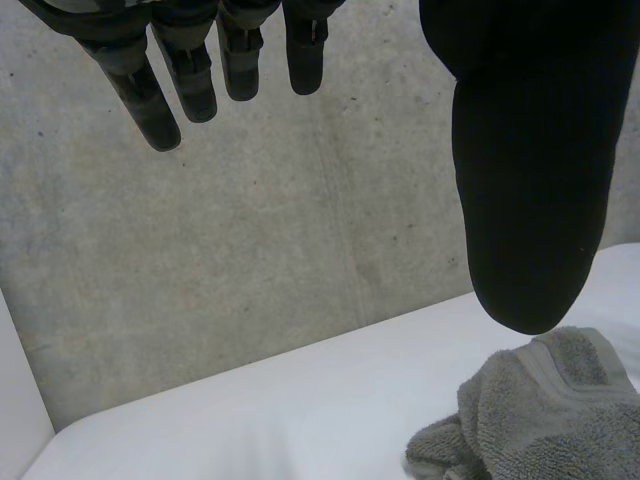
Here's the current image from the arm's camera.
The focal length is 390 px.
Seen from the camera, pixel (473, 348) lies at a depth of 62 cm.
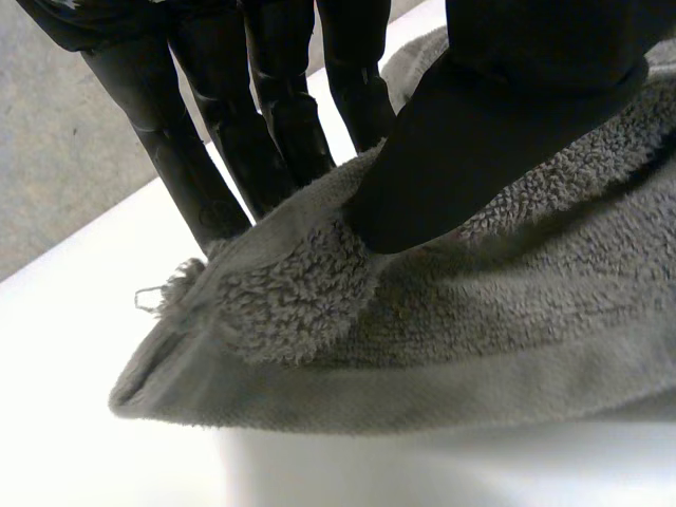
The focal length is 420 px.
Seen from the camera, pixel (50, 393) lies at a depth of 29 cm.
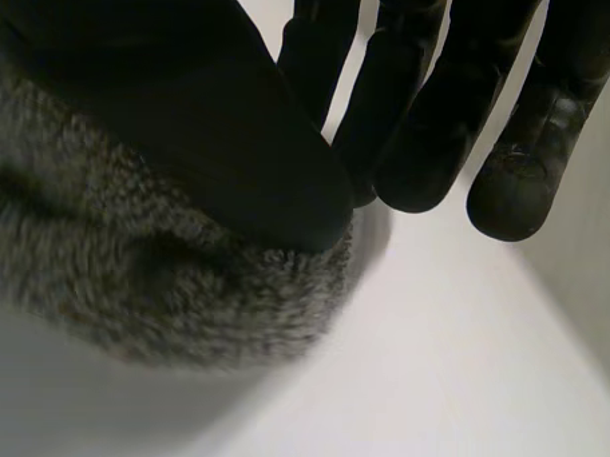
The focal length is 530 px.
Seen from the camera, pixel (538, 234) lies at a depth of 65 cm.
